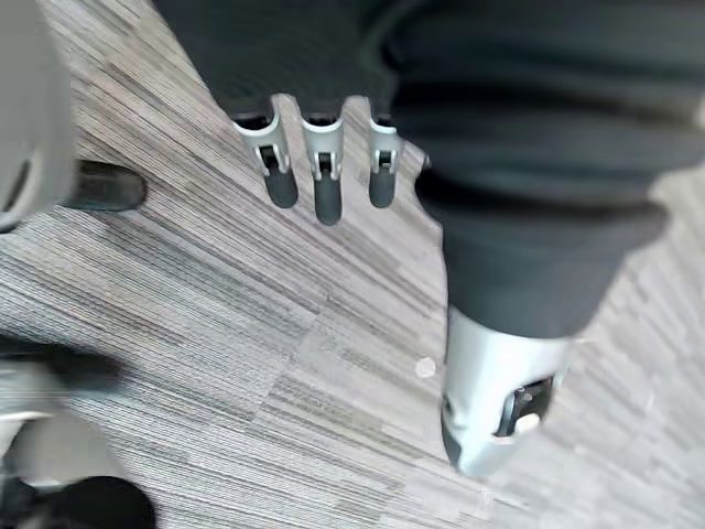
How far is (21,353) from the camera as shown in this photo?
0.446m

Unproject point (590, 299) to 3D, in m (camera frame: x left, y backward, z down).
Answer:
(-0.051, -0.075, 0.006)

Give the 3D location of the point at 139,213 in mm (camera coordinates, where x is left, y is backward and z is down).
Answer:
(332, -497, -87)

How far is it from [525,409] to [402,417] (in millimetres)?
692

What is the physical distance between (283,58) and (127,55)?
578 mm

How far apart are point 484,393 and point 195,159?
56.1 cm

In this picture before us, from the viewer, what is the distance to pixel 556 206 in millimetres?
57

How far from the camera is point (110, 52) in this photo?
46.6 cm

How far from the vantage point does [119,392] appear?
19.77 inches

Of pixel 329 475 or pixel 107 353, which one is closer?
pixel 107 353

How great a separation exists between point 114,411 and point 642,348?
1.523 m

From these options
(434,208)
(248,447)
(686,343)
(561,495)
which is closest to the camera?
(434,208)

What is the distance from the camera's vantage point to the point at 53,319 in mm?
462

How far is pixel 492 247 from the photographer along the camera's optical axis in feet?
0.225

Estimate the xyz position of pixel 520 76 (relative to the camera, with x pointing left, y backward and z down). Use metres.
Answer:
(-0.022, -0.048, -0.028)

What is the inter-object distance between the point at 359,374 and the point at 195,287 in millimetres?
348

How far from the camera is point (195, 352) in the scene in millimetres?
544

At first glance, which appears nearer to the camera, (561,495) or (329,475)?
(329,475)

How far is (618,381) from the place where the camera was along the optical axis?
1.124m

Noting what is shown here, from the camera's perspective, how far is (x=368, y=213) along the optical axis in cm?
65.5

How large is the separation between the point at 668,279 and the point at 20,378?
5.705 feet

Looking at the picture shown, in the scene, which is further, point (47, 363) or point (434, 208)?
point (47, 363)

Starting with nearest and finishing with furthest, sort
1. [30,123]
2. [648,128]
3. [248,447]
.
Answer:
1. [648,128]
2. [30,123]
3. [248,447]
